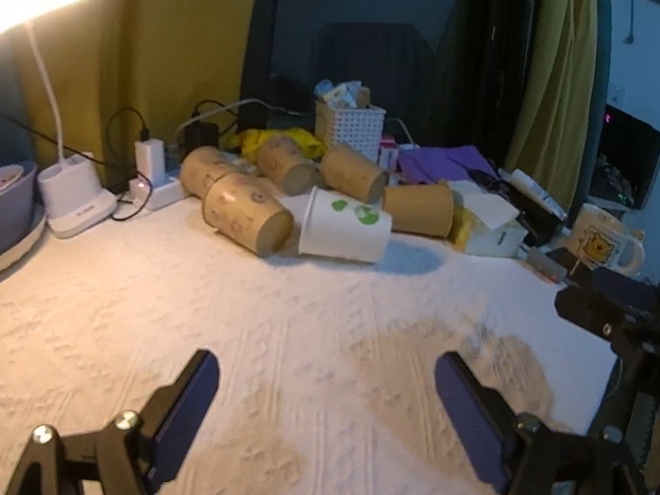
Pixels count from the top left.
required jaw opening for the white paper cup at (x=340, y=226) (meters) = 0.06
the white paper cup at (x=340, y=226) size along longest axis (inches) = 3
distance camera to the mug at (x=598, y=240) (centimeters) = 35
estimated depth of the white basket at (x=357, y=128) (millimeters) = 511
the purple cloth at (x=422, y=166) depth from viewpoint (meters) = 0.54
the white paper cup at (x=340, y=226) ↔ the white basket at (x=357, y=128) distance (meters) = 0.29
